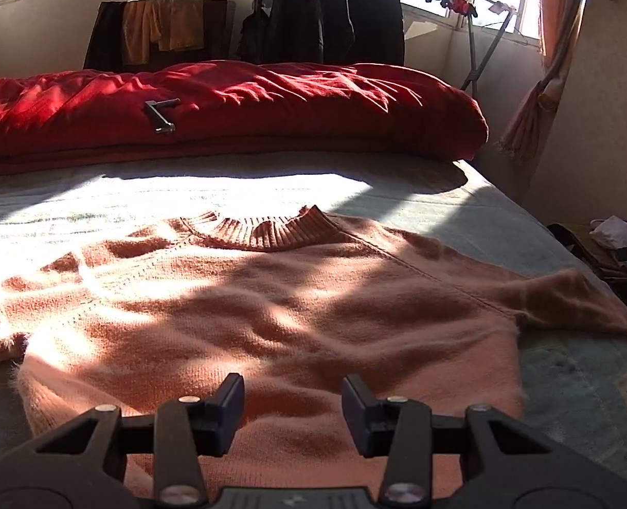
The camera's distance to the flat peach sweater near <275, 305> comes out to 34.2cm.
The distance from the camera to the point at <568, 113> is 146.3cm.
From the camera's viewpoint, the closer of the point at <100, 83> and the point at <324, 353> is the point at <324, 353>.
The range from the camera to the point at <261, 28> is 158.6cm.
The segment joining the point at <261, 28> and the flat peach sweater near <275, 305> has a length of 169.3cm.
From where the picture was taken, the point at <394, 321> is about 34.7cm away.
